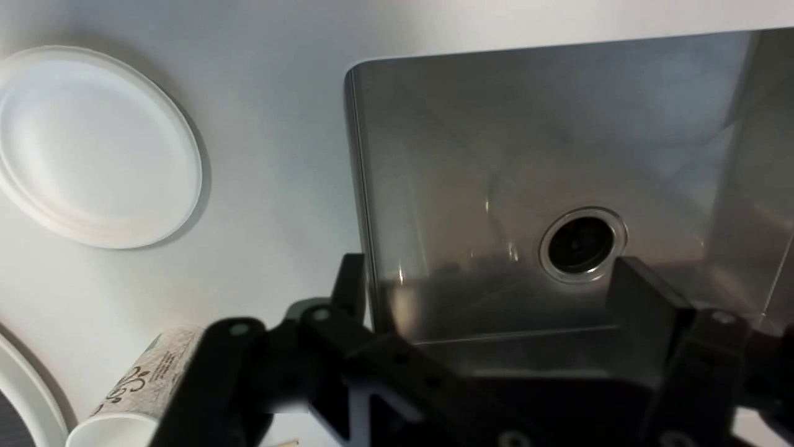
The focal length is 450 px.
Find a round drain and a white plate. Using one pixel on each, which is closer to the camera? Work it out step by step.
Round drain: pixel (583, 243), depth ~ 62.0 cm
White plate: pixel (100, 160), depth ~ 35.0 cm
Compare the depths: 35.0 < 62.0
Answer: white plate
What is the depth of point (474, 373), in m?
0.631
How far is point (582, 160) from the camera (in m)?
0.555
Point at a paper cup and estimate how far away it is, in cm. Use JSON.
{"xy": [120, 426], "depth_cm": 32.8}
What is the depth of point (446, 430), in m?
0.072
